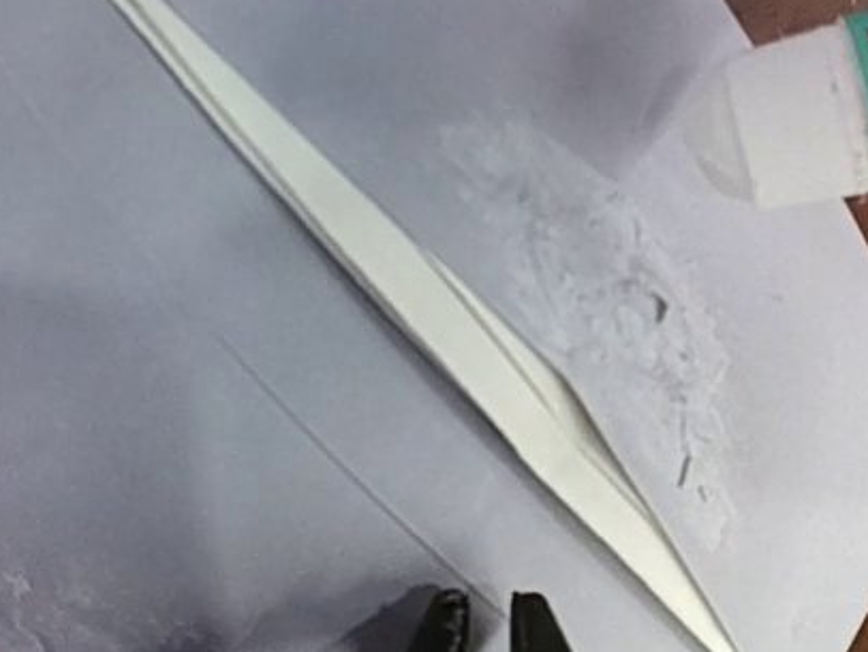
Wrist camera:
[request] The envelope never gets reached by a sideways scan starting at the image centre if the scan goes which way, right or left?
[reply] right
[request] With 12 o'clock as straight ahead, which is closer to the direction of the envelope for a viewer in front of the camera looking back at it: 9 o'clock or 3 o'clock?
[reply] 3 o'clock
